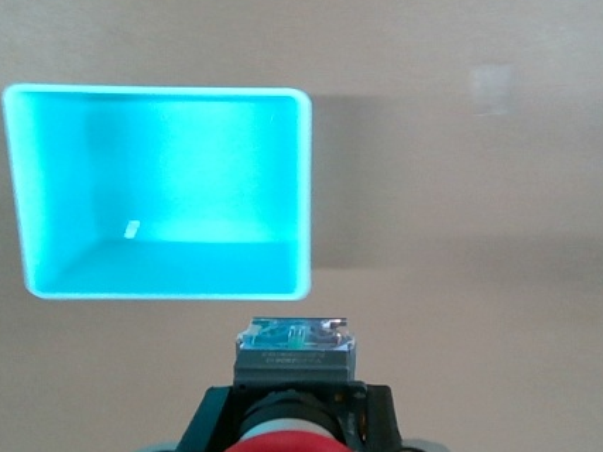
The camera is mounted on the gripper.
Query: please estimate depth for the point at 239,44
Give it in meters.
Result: 0.322 meters
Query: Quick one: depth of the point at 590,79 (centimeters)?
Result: 32.2 centimeters
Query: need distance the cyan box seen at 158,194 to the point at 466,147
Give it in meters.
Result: 0.195 meters
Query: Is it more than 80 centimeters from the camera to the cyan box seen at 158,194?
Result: no
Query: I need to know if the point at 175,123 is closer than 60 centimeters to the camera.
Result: yes
